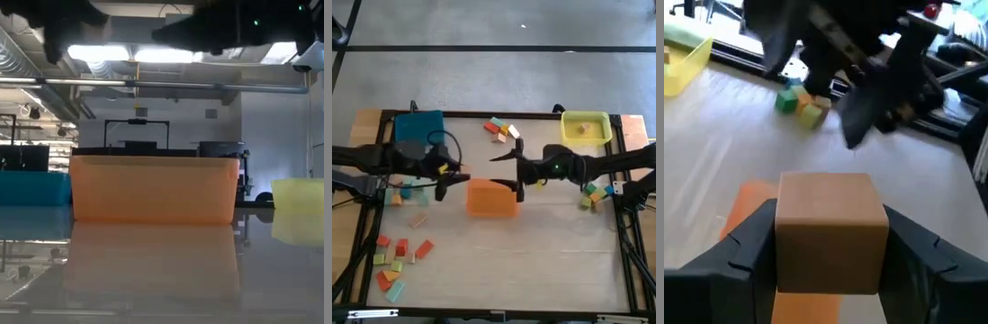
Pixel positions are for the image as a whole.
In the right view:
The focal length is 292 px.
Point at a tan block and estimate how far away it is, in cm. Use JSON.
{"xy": [832, 231], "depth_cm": 7.9}
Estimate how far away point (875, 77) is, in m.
0.202
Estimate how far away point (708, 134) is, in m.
0.476
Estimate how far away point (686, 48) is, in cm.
62.6
